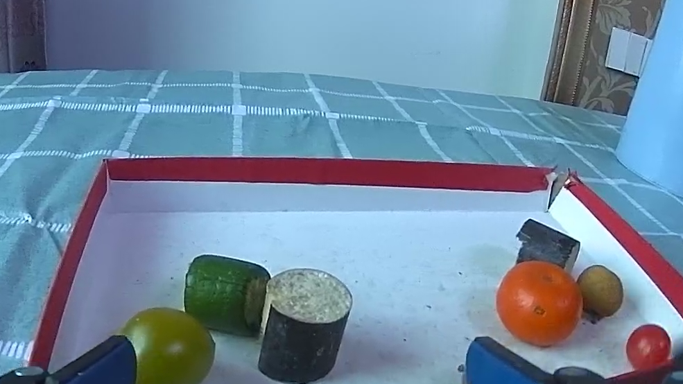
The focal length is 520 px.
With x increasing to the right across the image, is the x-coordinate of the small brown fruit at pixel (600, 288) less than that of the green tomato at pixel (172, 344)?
no
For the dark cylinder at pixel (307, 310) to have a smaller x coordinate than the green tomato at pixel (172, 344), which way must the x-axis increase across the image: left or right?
left
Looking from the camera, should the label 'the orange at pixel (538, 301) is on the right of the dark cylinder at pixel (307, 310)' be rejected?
no
